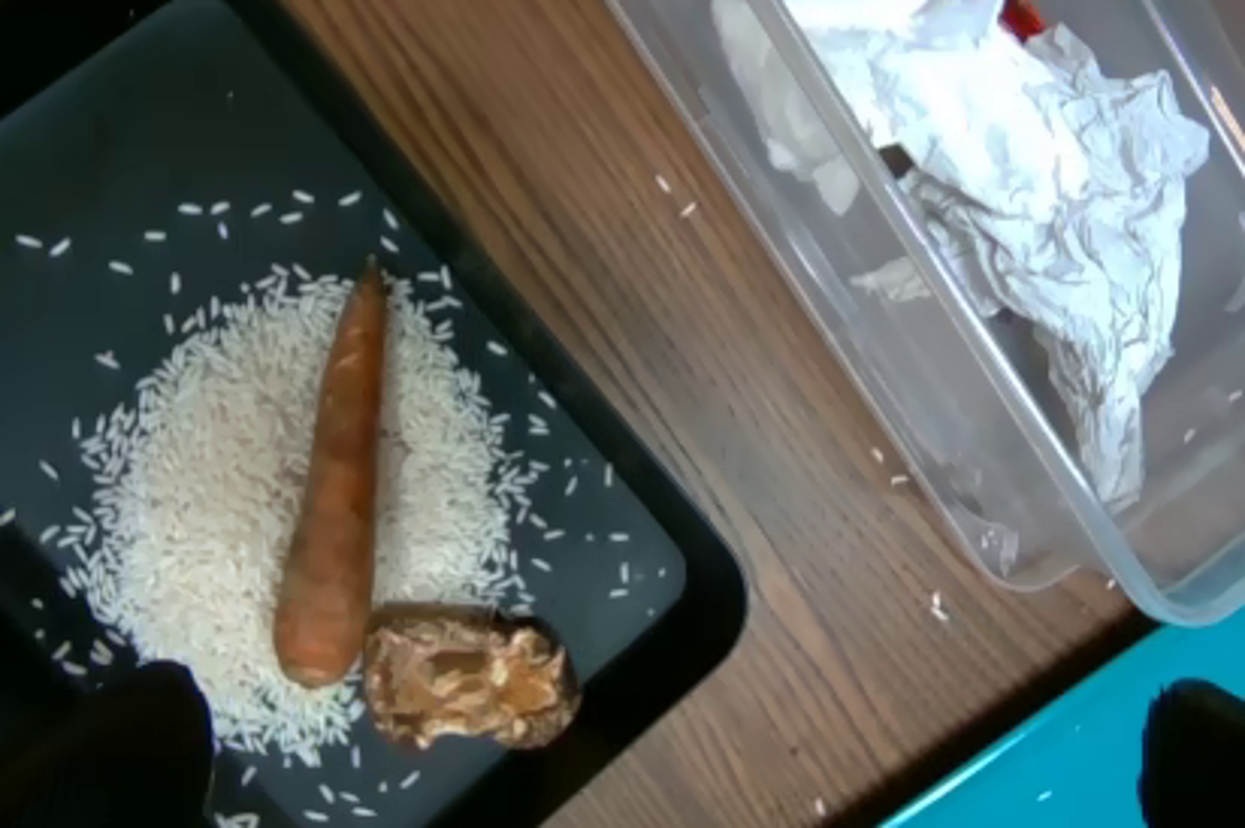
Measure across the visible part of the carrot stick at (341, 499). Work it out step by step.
Actual size: about 12.6 cm
Edge pixels: (310, 687), (379, 270)
Apparent size = sqrt((379 - 310)^2 + (687 - 270)^2) = 423 px
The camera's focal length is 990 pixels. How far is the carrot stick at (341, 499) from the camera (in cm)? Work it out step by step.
Distance from the camera = focal length * actual size / apparent size = 990 * 12.6 / 423 = 29.5 cm
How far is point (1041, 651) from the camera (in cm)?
36.2
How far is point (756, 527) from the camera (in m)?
0.339
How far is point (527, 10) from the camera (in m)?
0.322
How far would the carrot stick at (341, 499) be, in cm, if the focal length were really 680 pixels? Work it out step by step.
Distance from the camera = focal length * actual size / apparent size = 680 * 12.6 / 423 = 20.3 cm
